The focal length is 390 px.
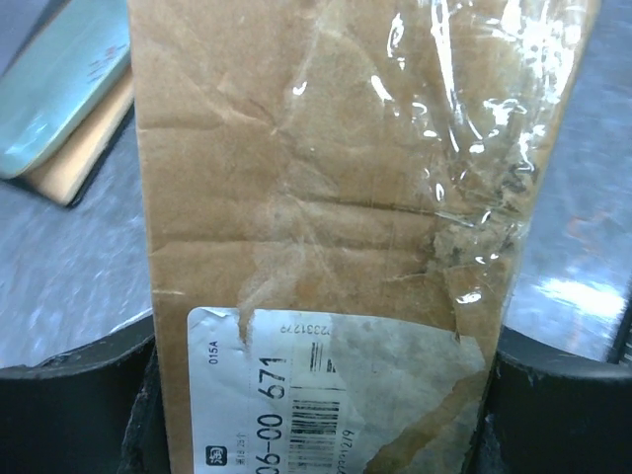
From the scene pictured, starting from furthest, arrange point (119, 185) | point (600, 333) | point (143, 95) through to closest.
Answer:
point (119, 185), point (600, 333), point (143, 95)

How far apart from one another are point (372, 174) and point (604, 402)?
45mm

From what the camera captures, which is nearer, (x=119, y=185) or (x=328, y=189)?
(x=328, y=189)

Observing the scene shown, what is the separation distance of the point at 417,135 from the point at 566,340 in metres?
0.223

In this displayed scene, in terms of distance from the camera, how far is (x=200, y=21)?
5.7 centimetres

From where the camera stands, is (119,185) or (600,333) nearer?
(600,333)

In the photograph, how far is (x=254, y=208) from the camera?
0.066 metres

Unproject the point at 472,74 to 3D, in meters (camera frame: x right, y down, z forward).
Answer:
(0.024, -0.026, 0.060)

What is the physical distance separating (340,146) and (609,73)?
11.60 inches

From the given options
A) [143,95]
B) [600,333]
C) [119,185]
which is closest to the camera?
[143,95]

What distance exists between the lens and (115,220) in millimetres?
367

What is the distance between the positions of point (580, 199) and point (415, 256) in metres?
0.233

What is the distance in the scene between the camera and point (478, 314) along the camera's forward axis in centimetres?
7.3

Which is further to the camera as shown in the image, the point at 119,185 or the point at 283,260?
the point at 119,185

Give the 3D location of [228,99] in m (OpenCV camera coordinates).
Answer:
(-0.015, -0.022, 0.061)

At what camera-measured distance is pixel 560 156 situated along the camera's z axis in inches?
10.13

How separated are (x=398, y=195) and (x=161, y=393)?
62 mm

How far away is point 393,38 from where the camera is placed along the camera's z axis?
0.059 m

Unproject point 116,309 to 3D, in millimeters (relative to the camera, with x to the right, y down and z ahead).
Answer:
(-181, 63, 338)

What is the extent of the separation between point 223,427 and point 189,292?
3.1 centimetres

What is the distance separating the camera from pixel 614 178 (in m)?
0.243

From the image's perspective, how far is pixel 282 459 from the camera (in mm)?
83

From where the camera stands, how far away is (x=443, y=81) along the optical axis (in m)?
0.061
